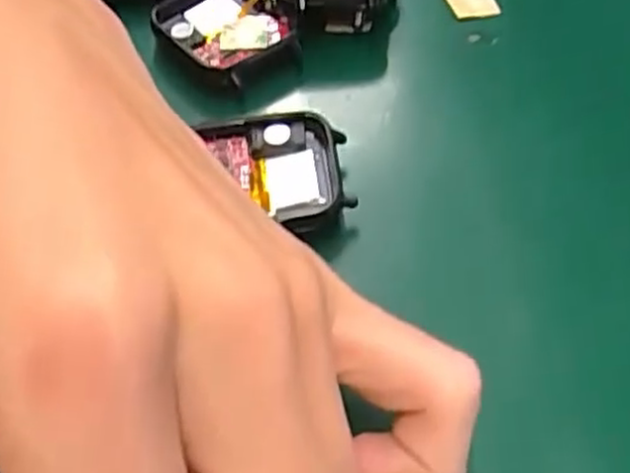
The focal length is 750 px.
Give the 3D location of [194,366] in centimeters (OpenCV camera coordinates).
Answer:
(-1.6, 1.7, 10.4)

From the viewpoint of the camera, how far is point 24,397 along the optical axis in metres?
0.091

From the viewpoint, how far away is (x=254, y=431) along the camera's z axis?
105mm

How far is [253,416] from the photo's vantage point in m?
0.104

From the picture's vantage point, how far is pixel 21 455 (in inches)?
3.66

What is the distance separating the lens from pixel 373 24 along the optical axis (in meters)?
0.244

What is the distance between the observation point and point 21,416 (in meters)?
0.092

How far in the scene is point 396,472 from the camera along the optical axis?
0.143 m

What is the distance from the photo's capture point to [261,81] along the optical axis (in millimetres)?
229

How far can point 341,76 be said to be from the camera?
0.780ft
